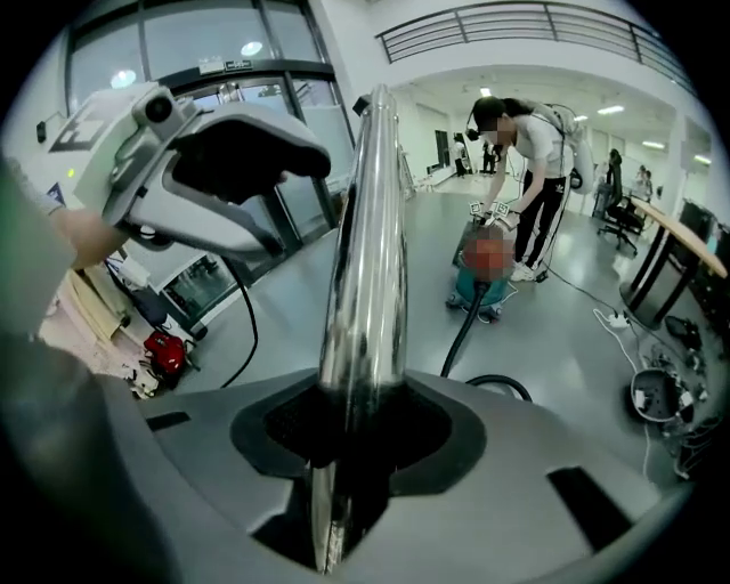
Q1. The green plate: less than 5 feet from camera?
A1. Can't see any green plate

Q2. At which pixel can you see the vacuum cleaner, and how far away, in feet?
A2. (486, 264), 2.5 feet

